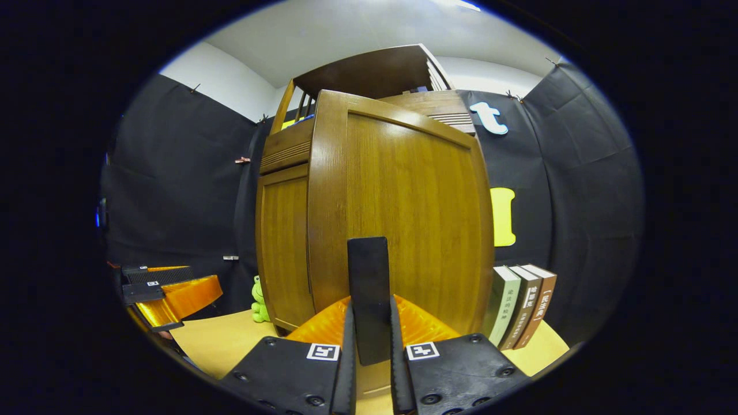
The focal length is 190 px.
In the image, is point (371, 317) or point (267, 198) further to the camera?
point (267, 198)

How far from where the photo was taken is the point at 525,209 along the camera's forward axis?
0.662 metres

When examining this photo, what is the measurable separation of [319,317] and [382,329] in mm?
47

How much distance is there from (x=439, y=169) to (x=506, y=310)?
413mm

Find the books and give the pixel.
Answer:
(522,314)

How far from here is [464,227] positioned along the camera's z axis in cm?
22.9

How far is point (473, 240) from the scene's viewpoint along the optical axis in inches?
9.20

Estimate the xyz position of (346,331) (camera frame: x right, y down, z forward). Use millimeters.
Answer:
(-14, 78, 85)

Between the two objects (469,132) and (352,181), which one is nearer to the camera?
(352,181)

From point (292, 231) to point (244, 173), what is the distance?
3.124 ft

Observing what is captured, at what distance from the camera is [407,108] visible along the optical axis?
13.10 inches

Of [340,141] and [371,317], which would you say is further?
[340,141]

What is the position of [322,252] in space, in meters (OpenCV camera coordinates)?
(-0.039, 0.038, 0.145)

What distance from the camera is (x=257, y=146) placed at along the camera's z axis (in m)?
1.035

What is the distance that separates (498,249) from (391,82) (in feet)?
3.262

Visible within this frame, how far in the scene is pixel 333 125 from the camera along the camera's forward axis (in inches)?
6.45

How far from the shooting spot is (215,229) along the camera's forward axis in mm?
804

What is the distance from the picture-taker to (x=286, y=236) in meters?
0.402
